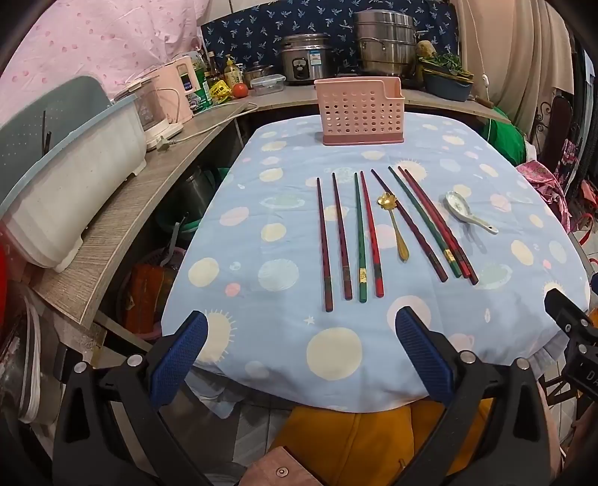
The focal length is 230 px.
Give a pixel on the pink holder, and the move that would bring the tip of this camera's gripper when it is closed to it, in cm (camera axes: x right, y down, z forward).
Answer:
[361,112], offset (12.6, -30.0, 27.4)

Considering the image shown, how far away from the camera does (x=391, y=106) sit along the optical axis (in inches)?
15.18

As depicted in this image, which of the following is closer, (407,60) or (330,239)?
(330,239)

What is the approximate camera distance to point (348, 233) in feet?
0.95

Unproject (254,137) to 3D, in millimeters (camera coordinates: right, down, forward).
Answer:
(-127, -294, 589)

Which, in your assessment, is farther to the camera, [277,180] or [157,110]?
[157,110]

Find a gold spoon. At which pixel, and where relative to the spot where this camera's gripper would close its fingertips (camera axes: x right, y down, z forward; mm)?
(394, 224), offset (128, -58, 158)

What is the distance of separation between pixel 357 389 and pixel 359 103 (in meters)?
0.47

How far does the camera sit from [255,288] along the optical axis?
258 mm

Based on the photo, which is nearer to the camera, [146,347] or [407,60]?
[146,347]

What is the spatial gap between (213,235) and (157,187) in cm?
14.6

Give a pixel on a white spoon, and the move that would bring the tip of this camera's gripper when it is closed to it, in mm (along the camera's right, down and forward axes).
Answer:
(465, 213), offset (246, -77, 143)

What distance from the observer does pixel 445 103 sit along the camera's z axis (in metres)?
0.60

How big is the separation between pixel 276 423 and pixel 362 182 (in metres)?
0.87

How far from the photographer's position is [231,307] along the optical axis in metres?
0.24

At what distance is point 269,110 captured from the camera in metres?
0.72

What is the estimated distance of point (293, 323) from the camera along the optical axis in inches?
8.73

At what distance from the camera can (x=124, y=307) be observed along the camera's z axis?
400 millimetres

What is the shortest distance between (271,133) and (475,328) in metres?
0.62

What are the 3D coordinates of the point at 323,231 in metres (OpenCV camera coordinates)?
(0.031, -0.014, 0.299)
